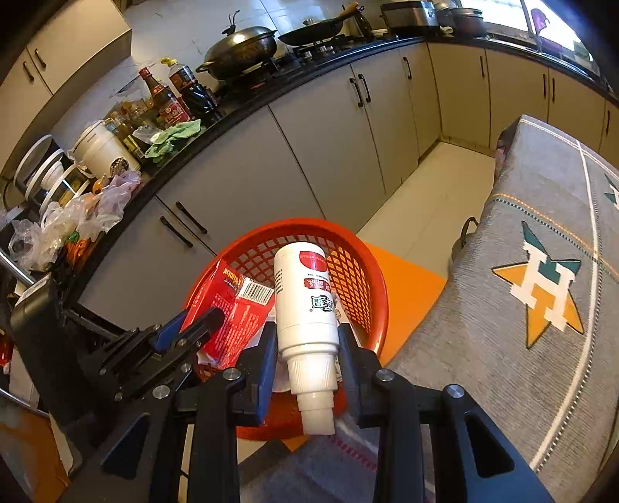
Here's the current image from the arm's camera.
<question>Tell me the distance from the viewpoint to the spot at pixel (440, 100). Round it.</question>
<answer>Maybe 102 centimeters.</answer>
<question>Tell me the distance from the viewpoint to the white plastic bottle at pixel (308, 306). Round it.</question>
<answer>Maybe 11 centimeters.</answer>
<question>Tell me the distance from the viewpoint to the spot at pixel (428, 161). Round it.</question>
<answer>Maybe 122 centimeters.</answer>
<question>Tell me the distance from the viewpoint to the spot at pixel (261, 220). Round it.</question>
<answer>Maybe 73 centimeters.</answer>
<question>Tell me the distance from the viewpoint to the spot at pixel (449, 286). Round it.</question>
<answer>Maybe 15 centimeters.</answer>
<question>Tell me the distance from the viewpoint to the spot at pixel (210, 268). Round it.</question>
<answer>Maybe 25 centimeters.</answer>
